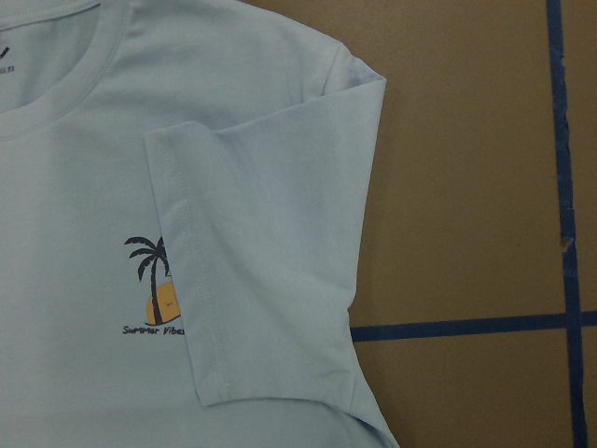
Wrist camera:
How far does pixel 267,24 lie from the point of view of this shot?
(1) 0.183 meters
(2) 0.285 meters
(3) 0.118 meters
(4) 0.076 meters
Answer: 2
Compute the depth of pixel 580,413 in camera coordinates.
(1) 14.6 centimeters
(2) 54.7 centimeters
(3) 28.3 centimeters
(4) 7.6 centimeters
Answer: 3
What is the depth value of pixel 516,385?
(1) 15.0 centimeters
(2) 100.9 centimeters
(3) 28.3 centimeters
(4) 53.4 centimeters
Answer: 3
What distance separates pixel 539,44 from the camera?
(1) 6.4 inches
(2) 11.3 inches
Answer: 2
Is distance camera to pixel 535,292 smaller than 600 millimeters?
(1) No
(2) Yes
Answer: 2
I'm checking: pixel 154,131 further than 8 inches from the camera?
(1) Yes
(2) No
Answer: 1
